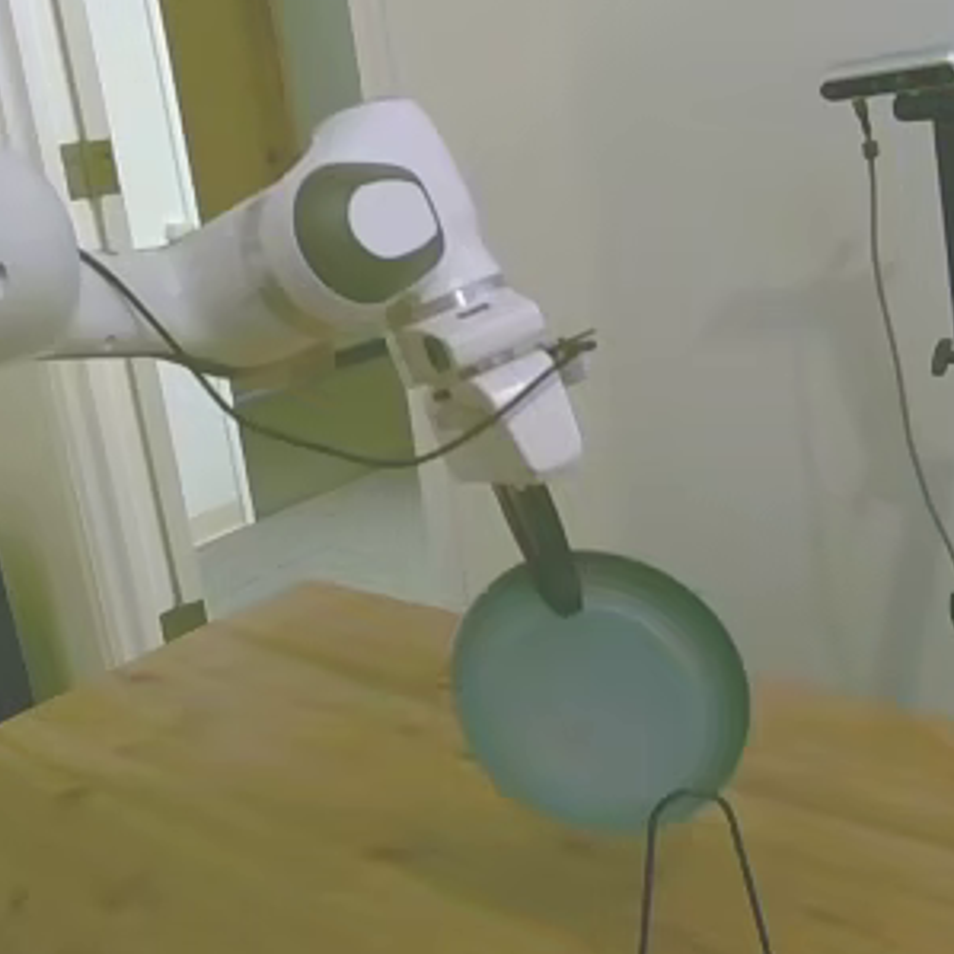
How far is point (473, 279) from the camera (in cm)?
79.5
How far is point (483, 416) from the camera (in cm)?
79.8
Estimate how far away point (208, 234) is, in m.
0.774
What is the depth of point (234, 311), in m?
0.755
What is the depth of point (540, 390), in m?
0.746
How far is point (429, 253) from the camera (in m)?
0.750
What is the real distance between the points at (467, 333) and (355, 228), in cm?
9.2
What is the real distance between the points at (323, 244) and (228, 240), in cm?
7.7
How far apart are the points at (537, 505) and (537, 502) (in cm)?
0.2
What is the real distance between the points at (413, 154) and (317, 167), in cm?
8.0
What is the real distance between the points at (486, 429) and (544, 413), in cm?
6.1
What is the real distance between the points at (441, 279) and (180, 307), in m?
0.161
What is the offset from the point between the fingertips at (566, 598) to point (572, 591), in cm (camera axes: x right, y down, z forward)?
0.4, -0.5, -0.8
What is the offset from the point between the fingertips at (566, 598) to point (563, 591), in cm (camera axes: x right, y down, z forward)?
-0.3, -0.6, -1.0
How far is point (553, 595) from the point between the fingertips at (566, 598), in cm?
1.6
